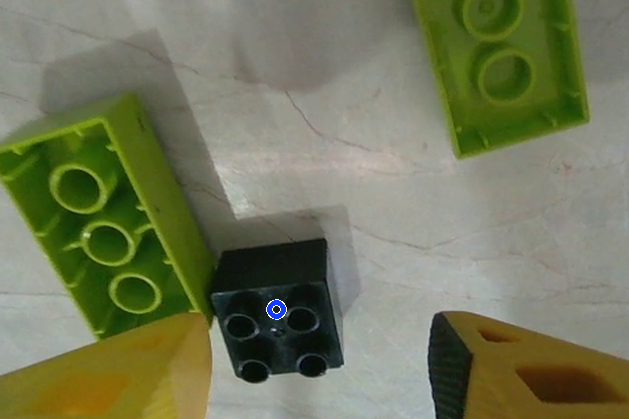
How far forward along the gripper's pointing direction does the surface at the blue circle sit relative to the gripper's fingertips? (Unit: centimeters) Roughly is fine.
around 4 cm
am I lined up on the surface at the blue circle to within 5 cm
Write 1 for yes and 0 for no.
1
